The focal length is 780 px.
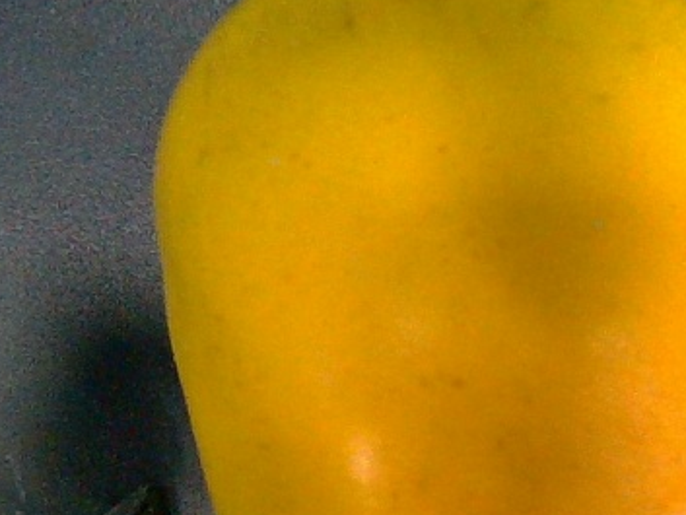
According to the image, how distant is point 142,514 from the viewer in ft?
0.301

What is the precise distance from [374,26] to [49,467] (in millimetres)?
78

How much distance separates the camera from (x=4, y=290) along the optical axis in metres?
0.102

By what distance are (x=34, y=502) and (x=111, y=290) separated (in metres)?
0.033

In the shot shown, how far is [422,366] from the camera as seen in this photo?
0.175 feet

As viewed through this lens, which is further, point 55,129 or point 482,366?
point 55,129

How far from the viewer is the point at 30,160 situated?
98mm

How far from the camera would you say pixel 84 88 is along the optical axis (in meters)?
0.096

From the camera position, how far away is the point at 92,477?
0.106 metres

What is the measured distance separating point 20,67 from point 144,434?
0.156 feet

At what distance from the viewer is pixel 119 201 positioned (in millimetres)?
98

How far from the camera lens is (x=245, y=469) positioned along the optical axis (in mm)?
61

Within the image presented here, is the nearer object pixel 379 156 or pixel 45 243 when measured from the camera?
pixel 379 156

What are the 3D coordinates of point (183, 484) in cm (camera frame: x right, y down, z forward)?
(-2.1, 3.1, 10.4)

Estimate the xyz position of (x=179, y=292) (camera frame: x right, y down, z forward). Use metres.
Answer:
(-0.013, 0.003, 0.066)

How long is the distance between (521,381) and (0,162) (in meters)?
0.074

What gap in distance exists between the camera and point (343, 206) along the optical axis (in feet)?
0.185

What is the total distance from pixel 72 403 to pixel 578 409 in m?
0.075

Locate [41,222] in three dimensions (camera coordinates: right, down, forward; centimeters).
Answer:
(-3.7, -0.4, 10.0)

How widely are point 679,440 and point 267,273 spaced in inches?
1.26
